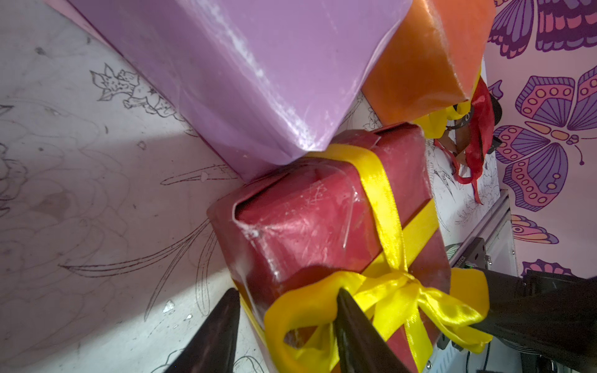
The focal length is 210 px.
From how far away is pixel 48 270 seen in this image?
98 mm

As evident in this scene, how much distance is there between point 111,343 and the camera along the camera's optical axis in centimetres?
11.0

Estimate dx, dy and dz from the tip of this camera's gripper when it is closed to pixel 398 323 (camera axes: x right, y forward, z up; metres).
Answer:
(0.056, 0.010, -0.016)

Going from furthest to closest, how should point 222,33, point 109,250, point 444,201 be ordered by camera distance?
point 444,201 → point 109,250 → point 222,33

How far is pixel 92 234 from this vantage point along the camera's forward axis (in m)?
0.107

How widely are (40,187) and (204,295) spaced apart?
98mm

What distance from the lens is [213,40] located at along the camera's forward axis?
0.064 m

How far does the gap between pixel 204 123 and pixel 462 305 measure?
179mm

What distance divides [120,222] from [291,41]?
0.120 metres

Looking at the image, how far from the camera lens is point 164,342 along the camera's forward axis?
12.2 centimetres

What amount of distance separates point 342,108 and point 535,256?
28.11 inches

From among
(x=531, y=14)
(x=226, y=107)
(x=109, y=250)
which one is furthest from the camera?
(x=531, y=14)

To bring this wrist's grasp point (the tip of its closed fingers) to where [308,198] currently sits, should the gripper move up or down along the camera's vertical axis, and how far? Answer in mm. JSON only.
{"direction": "up", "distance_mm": 45}

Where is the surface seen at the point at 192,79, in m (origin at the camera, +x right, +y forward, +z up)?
(-0.039, 0.086, 0.040)

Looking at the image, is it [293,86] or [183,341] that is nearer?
[293,86]

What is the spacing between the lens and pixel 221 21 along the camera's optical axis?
2.54 inches

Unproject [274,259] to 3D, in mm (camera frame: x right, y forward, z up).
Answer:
(-5, 78, -27)

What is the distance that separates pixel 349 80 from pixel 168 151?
10.7 cm

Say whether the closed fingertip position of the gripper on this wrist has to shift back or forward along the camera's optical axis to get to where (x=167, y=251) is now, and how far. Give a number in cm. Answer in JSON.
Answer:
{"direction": "forward", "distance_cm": 2.9}

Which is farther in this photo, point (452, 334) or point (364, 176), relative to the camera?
point (452, 334)

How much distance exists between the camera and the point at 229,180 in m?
0.145

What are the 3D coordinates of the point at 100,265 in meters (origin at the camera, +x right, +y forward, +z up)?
(-0.097, 0.108, -0.040)

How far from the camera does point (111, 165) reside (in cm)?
11.1

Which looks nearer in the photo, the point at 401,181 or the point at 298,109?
the point at 298,109

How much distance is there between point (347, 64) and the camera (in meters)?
0.095

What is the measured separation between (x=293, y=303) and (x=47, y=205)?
12.2cm

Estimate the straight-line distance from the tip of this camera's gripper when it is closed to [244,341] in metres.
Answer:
0.081
